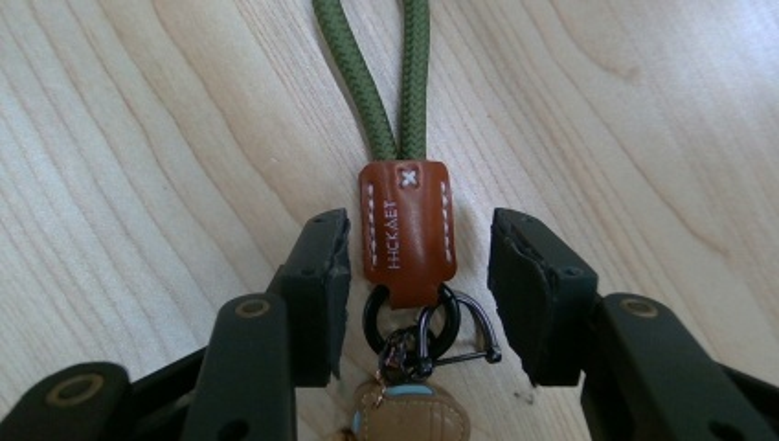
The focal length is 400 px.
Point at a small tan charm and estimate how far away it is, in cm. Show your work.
Location: (410, 416)
Edges: (355, 409), (462, 409)
Apparent size = 462 - 355 = 107 px
True size ≈ 3.1 cm
Depth = focal length × true size / apparent size = 400 × 3.1 / 107 = 11.6 cm
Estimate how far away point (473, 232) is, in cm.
11.9
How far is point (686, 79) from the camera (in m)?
0.124
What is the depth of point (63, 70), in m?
0.105
